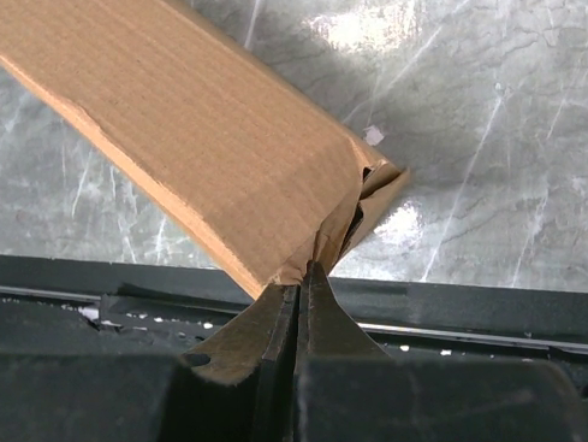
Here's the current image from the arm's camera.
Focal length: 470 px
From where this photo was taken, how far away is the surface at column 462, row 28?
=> Maybe 197 millimeters.
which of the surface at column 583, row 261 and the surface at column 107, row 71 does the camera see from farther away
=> The surface at column 583, row 261 is farther.
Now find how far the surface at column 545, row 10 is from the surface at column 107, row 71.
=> Looks like 170 millimeters.
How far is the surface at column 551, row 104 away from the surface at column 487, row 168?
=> Around 36 millimeters, point to point.
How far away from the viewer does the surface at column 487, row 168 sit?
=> About 206 millimeters from the camera.
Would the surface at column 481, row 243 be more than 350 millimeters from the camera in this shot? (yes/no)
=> No.
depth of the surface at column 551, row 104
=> That's 189 millimeters.
